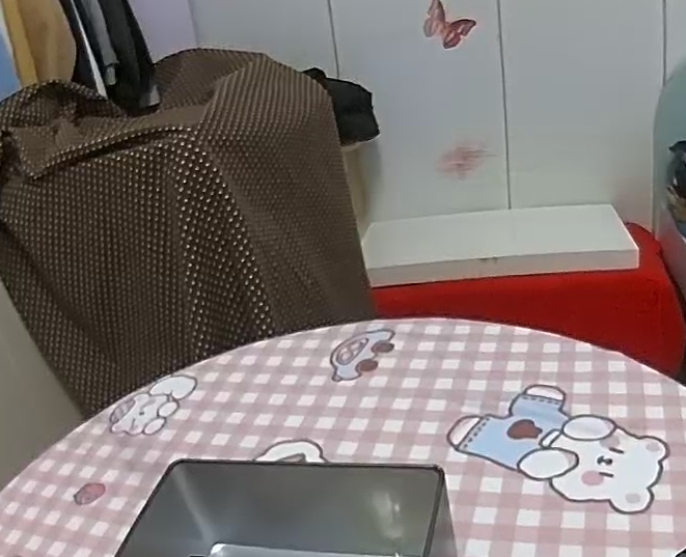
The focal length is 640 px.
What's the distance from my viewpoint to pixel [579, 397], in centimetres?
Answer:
39.9
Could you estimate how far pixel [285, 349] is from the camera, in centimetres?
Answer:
53.7
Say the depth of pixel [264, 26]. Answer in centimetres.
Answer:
153.9
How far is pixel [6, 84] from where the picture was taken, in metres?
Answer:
1.097
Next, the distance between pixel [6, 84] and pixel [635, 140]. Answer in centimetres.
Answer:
143.6
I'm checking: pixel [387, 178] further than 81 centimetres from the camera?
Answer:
Yes
